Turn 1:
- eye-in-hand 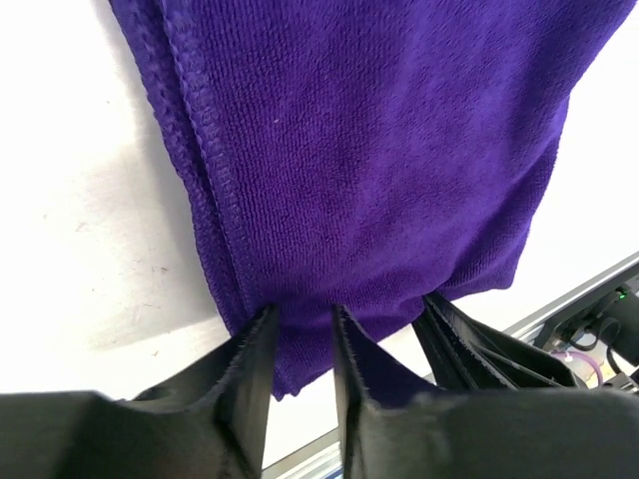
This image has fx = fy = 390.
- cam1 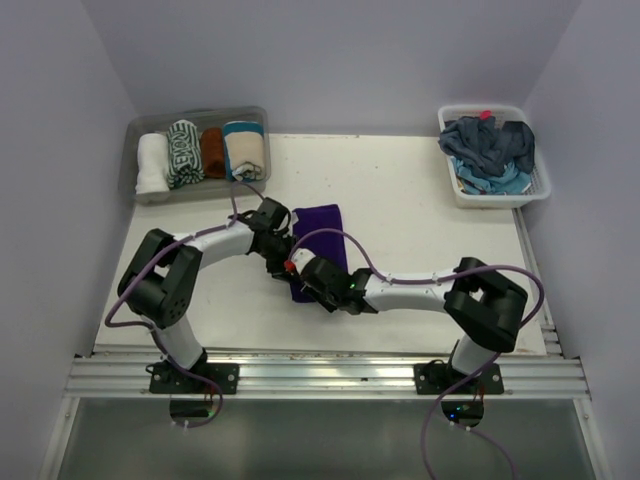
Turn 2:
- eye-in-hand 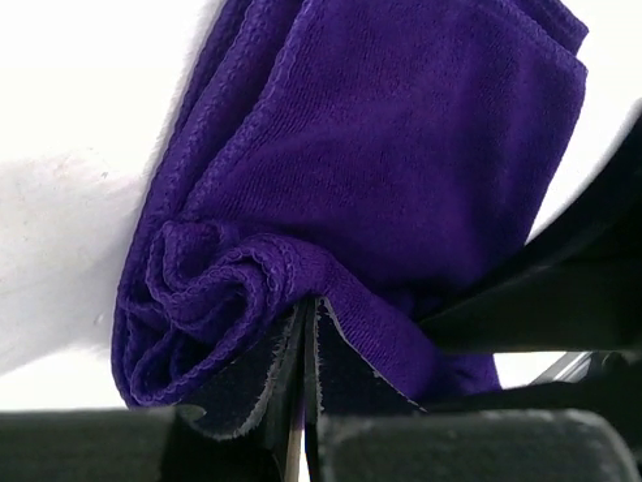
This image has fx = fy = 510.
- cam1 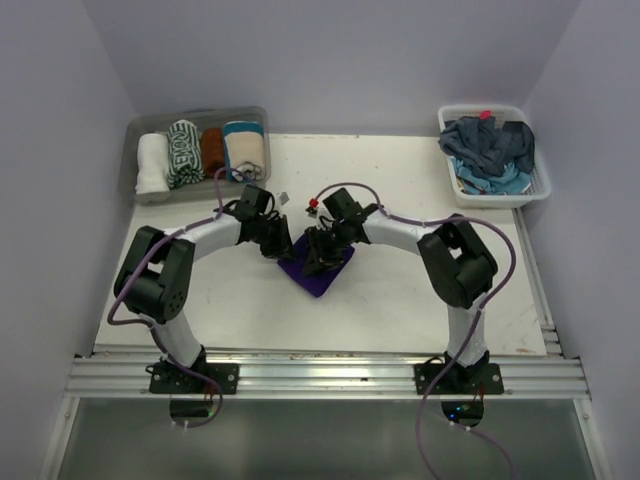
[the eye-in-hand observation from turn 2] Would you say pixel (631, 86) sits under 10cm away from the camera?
No
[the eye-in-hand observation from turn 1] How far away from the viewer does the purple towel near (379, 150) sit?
Around 12.0cm
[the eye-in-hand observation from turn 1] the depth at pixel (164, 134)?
Around 9.2cm
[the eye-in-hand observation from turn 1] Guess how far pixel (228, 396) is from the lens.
Around 7.4cm
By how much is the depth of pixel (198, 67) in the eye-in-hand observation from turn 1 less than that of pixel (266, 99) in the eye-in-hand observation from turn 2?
4.9cm
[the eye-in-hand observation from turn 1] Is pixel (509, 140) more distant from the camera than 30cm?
No
